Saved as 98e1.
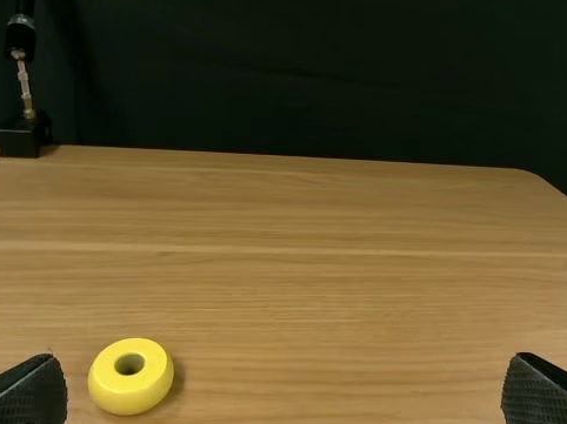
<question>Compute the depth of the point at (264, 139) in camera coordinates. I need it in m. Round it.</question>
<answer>0.70</answer>
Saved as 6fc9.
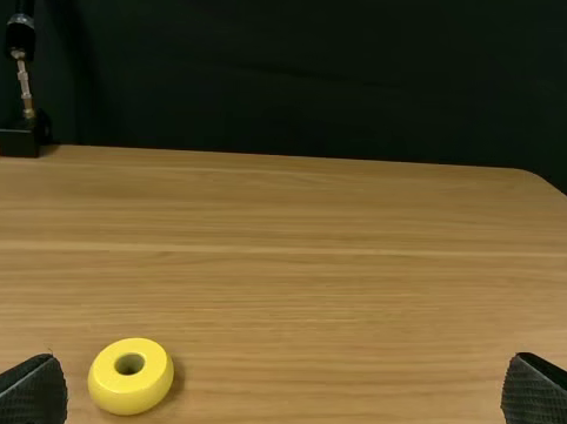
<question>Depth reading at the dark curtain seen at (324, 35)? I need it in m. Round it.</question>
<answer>0.64</answer>
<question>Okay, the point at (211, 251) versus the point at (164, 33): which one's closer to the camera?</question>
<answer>point at (211, 251)</answer>
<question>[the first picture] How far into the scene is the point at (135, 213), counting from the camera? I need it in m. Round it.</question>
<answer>0.46</answer>
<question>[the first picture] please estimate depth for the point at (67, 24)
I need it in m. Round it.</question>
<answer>0.61</answer>
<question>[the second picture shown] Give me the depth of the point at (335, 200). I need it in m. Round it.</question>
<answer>0.53</answer>
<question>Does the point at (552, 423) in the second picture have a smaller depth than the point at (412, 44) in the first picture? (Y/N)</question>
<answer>Y</answer>
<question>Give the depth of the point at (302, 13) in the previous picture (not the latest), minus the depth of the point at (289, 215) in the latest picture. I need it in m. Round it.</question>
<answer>0.14</answer>
